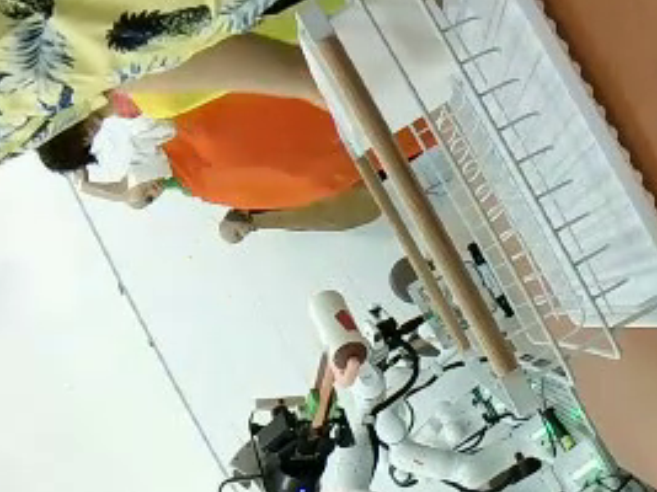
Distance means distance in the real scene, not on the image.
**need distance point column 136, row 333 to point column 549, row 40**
Around 3911 mm.

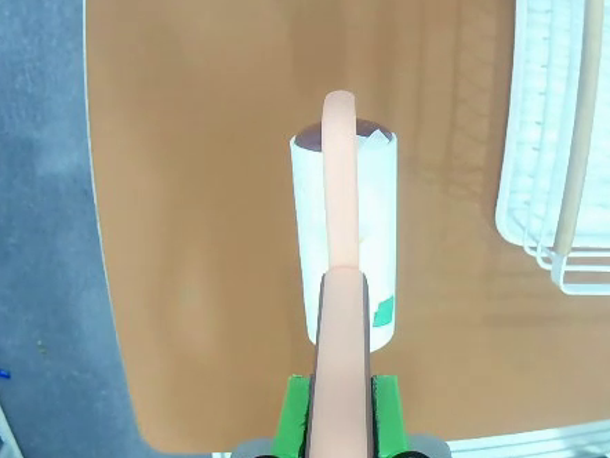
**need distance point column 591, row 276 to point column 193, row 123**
Around 444 mm.

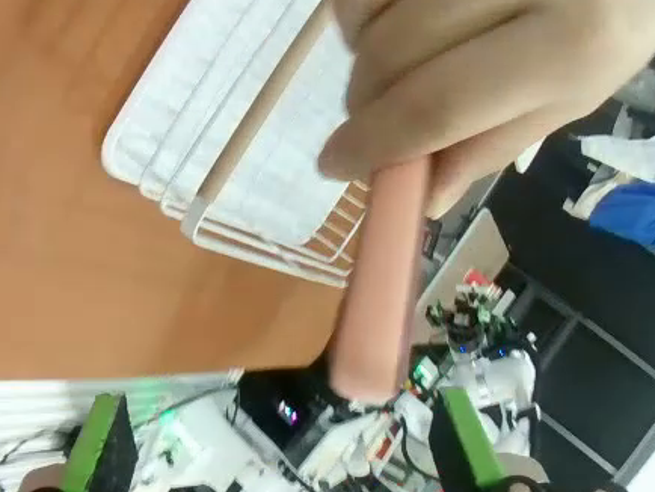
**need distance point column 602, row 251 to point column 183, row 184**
Around 4803 mm.

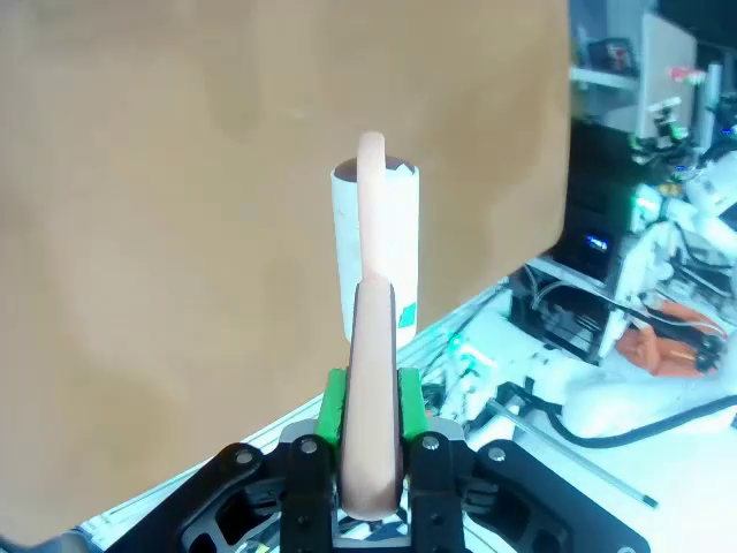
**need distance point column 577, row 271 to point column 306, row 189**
Around 2030 mm.

